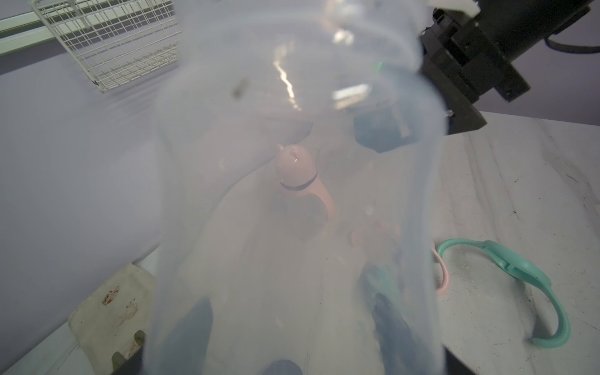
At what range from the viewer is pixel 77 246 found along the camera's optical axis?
41.4cm

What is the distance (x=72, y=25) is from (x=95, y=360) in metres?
0.48

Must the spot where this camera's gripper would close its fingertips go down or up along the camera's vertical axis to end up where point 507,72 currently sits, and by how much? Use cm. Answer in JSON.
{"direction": "up", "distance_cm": 12.0}

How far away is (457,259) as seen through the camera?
1.049 feet

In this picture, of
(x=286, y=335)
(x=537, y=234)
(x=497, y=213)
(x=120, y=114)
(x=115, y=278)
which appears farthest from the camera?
(x=115, y=278)

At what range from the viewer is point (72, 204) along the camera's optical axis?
388 millimetres

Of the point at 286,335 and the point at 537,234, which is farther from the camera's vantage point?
the point at 537,234

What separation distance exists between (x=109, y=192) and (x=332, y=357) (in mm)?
483

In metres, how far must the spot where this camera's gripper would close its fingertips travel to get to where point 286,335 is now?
0.13

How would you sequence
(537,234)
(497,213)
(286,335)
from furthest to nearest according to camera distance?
(497,213) → (537,234) → (286,335)

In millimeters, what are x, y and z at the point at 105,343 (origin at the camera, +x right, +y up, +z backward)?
(-320, -252, -356)

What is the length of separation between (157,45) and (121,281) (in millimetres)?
437

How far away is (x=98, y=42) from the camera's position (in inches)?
12.85

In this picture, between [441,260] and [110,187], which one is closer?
[441,260]

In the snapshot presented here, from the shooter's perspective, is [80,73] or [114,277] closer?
[80,73]

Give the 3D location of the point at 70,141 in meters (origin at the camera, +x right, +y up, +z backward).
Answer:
(-0.383, 0.068, -0.359)

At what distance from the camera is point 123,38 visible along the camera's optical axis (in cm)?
34.3

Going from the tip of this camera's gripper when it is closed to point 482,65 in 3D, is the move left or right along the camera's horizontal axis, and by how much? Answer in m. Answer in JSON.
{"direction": "right", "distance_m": 0.125}

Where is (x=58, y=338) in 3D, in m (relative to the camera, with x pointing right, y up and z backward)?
(-0.442, -0.270, -0.393)

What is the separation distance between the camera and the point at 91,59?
12.93 inches

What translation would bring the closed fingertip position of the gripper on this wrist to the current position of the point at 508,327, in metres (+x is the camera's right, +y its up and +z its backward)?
(0.258, -0.111, -0.159)

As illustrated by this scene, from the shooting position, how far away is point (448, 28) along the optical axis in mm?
149

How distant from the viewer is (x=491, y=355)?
9.54 inches

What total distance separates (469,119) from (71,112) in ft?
1.77

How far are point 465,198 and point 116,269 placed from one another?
0.73 metres

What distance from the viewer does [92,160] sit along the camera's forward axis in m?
0.39

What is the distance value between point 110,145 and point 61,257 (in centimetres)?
22.4
